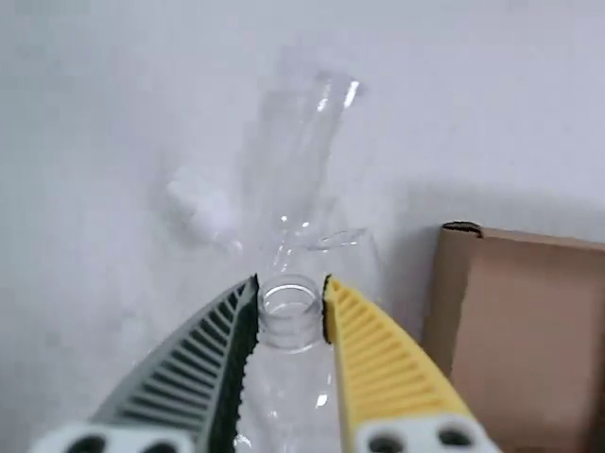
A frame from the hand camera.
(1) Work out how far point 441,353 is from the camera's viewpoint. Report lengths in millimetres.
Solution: Maybe 247 mm.
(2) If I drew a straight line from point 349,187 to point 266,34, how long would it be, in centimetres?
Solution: Looks like 10.2 cm.
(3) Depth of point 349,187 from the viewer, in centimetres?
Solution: Point 349,187 sits about 26.4 cm away.
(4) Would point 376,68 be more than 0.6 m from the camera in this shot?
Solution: No.
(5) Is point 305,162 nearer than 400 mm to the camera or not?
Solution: Yes.
